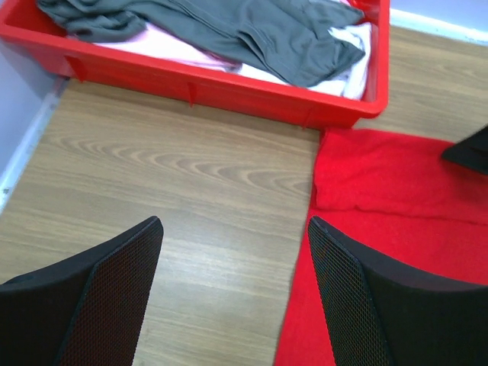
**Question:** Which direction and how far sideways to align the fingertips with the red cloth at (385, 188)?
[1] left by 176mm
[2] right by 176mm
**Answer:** 2

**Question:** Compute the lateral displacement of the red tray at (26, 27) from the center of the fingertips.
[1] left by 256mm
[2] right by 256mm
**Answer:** 1

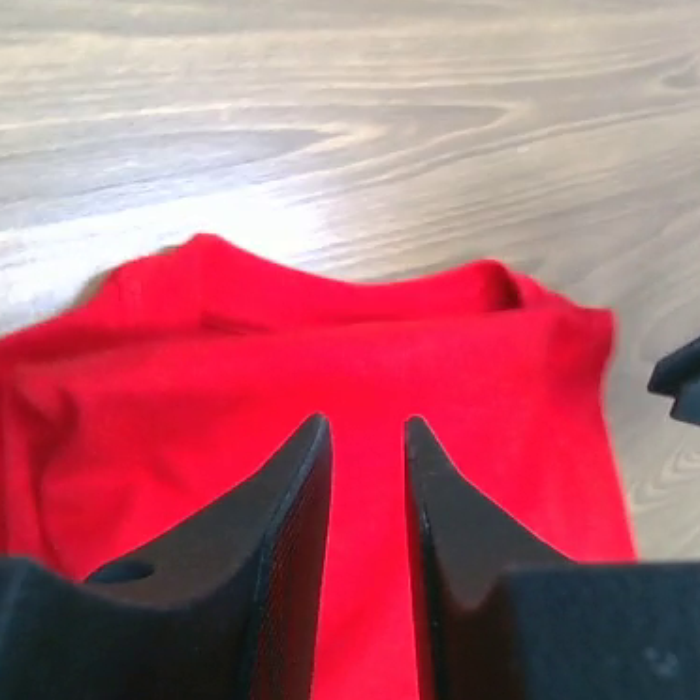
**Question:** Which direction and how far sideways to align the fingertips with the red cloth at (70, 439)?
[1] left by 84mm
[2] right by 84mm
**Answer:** 1

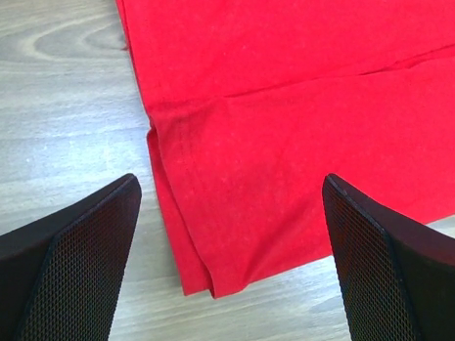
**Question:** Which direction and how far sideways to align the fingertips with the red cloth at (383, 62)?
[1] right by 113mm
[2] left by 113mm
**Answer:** 1

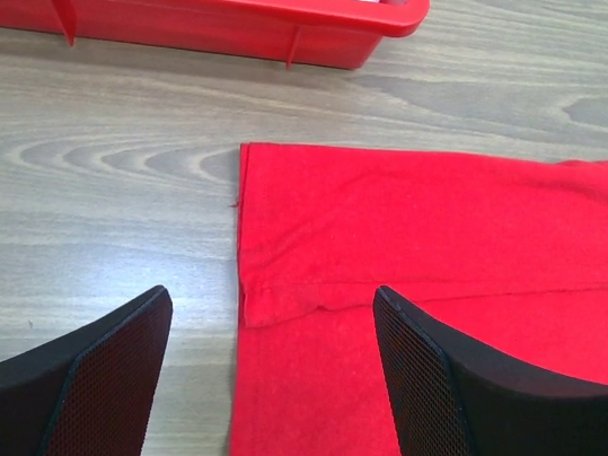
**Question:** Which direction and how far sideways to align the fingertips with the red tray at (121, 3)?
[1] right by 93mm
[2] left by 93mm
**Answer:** 2

